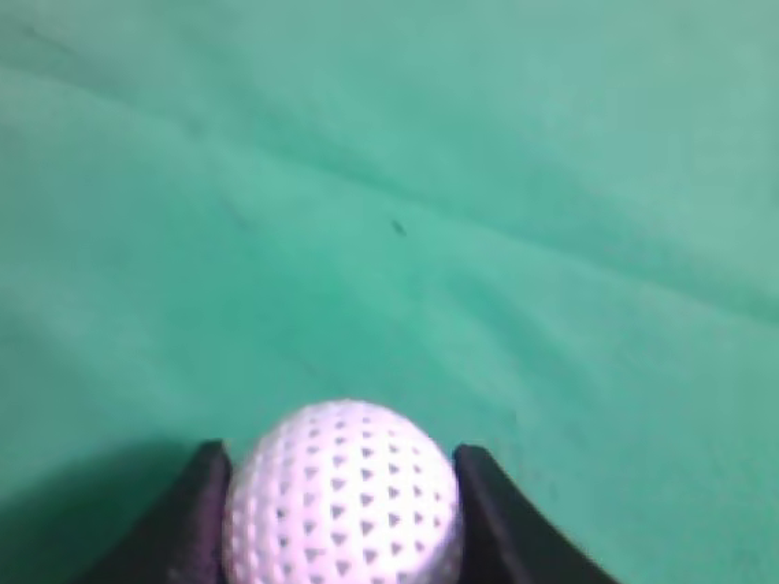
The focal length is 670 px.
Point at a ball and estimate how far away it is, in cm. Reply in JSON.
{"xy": [344, 520], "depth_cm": 9.3}
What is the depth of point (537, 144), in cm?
18.1
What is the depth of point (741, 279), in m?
0.189
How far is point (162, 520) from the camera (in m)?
0.089
